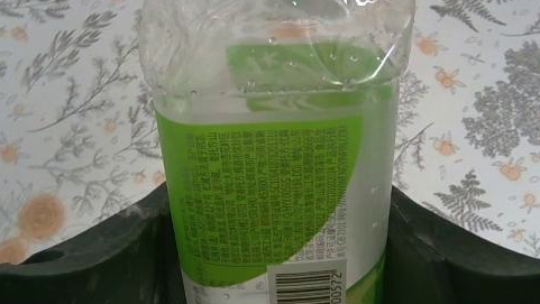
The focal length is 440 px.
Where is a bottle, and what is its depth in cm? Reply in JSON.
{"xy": [276, 20], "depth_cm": 7.7}
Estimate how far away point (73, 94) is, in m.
0.404
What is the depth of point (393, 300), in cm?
9.8
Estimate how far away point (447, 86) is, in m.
0.395
